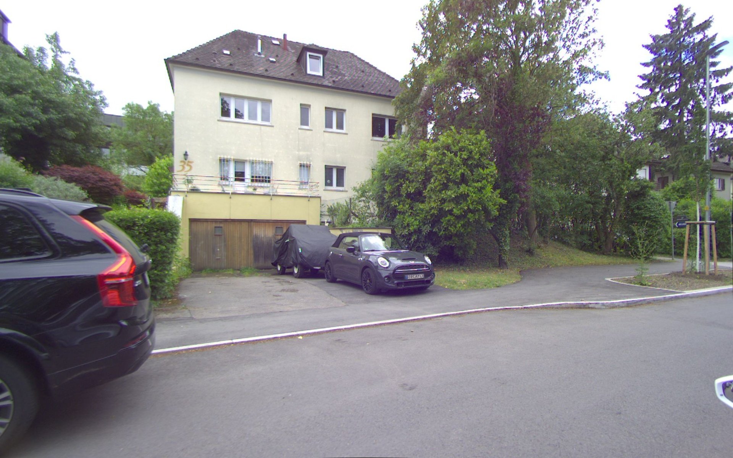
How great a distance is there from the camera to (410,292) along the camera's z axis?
8.69m

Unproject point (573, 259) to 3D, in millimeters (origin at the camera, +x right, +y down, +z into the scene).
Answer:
(8855, 1154, 16258)

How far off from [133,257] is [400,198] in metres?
10.1

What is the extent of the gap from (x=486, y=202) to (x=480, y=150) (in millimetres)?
1659

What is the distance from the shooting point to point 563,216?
61.8ft

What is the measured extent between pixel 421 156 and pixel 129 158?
3965 cm

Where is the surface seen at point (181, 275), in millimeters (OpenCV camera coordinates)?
(-6209, 1381, 12421)

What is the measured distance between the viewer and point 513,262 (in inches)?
572

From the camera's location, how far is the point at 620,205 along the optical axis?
19.2 m

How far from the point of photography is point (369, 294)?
327 inches

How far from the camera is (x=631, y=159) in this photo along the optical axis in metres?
19.6

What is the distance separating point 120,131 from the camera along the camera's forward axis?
128 feet

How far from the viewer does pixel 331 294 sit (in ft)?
27.0

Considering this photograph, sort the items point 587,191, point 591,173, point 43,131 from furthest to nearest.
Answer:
point 587,191 → point 591,173 → point 43,131

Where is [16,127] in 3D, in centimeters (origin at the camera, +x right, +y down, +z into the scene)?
(-1192, -339, 1273)

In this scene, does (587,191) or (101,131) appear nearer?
(101,131)

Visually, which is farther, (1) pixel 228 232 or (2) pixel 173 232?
(1) pixel 228 232

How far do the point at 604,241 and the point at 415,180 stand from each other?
1297cm

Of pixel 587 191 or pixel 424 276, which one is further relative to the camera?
pixel 587 191

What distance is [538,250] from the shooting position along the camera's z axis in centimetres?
1666

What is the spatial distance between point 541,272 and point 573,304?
179 inches

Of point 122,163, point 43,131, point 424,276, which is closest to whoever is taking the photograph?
point 424,276

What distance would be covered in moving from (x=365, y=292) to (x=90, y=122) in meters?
13.4
